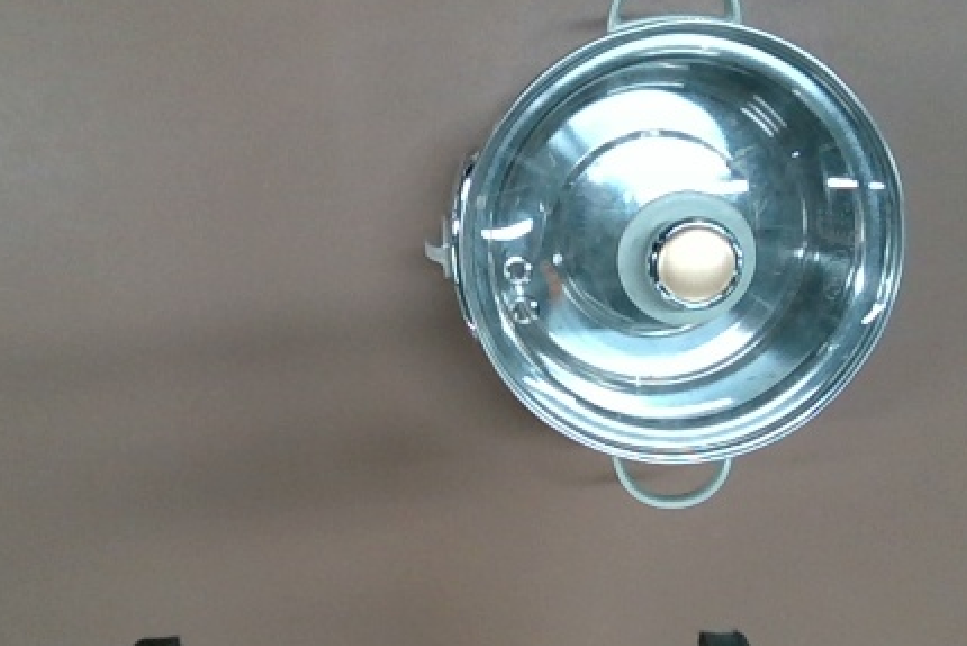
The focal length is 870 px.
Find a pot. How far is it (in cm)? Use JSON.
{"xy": [671, 244], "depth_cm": 42.3}
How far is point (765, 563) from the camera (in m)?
0.642
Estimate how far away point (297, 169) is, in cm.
60.1
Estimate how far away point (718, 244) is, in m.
0.421
